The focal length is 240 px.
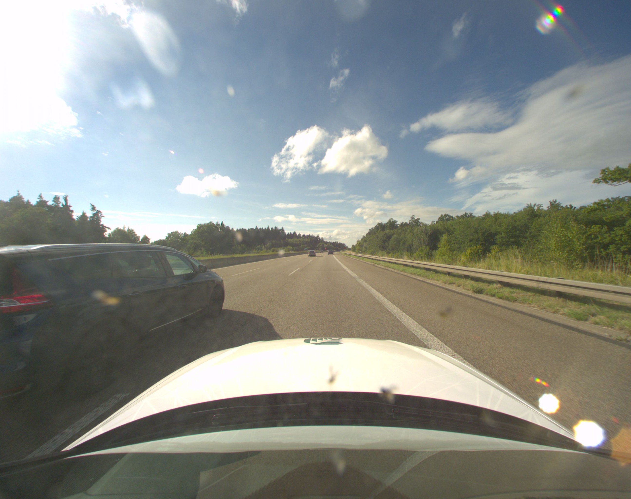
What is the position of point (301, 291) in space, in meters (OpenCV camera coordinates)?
(-0.69, 1.58, 8.83)

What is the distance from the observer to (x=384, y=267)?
20320 mm

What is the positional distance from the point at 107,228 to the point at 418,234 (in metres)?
95.0

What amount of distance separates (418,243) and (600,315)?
6227 cm

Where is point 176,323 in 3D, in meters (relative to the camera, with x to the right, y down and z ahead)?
(-2.37, 1.23, 3.89)

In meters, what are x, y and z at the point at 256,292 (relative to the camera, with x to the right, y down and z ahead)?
(-2.34, 1.62, 8.73)

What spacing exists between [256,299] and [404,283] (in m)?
6.74

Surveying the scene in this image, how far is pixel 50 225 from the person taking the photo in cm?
6502

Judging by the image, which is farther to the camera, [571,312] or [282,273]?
[282,273]

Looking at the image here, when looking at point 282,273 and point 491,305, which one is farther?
point 282,273

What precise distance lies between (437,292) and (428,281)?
3.55 m

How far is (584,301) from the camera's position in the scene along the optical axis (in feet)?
18.4

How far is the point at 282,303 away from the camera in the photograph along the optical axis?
22.0 ft

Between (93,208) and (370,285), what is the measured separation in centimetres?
9651

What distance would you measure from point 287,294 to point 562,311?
715 cm

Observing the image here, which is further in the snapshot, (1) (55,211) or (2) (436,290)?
(1) (55,211)

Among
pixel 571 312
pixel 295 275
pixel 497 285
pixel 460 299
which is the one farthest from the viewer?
pixel 295 275

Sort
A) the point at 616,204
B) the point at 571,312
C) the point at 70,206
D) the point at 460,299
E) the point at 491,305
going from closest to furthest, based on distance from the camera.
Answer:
the point at 571,312 → the point at 491,305 → the point at 460,299 → the point at 616,204 → the point at 70,206

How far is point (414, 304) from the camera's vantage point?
21.2ft

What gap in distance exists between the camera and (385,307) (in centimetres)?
616

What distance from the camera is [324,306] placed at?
629 centimetres

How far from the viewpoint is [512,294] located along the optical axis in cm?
690

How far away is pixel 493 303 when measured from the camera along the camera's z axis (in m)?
6.66
